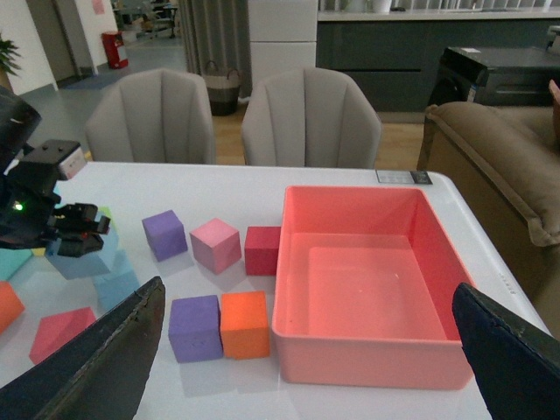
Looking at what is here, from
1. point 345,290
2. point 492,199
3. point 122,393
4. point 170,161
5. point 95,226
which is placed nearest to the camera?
point 122,393

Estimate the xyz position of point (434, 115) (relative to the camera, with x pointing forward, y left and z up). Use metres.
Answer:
(1.618, -0.719, 0.458)

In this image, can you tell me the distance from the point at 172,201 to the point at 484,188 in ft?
3.375

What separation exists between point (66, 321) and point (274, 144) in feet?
3.041

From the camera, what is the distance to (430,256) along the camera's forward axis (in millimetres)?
548

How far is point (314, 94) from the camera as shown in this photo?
119.4 cm

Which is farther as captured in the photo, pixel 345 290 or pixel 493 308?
pixel 345 290

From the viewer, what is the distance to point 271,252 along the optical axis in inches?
21.64

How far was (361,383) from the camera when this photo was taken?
0.413 metres

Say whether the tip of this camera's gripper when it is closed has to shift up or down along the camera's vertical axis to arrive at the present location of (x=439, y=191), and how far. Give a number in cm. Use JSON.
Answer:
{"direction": "up", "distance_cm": 7.6}

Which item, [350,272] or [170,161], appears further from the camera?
[170,161]

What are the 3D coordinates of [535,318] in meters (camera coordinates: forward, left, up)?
(0.506, -0.373, -0.154)

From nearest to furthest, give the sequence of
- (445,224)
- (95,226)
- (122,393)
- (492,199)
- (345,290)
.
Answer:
(122,393) < (95,226) < (345,290) < (445,224) < (492,199)

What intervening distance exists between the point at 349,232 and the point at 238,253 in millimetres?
215

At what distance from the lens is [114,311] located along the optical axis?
0.083 metres

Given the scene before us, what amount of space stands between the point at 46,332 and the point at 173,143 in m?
0.956

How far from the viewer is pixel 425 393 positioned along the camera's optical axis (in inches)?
16.21

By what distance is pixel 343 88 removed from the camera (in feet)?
3.837

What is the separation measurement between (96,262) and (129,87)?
96.7cm

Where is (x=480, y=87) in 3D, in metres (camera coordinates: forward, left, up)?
(1.608, -0.934, 0.591)

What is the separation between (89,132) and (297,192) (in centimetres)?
91.6

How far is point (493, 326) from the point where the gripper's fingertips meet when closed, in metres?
0.047

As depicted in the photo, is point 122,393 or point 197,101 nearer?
point 122,393

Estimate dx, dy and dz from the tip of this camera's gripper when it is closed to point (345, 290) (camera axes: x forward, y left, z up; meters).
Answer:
(0.447, -0.094, -0.097)

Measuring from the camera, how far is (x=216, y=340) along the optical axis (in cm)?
43.1

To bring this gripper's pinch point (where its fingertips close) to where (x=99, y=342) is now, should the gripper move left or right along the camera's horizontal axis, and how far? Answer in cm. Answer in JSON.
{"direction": "left", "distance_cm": 4.6}

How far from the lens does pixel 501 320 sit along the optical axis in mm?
81
